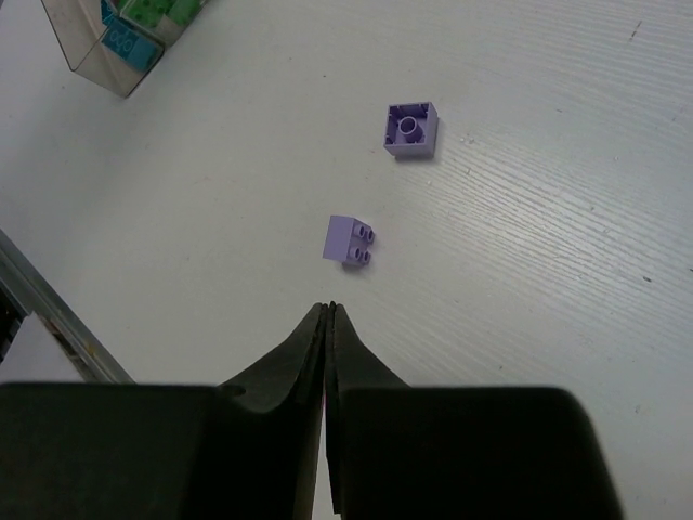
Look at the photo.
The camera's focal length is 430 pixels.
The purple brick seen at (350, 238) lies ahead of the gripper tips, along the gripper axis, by 5in.
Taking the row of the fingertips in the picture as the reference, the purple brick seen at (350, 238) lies above it.
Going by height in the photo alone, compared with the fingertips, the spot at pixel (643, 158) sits higher.
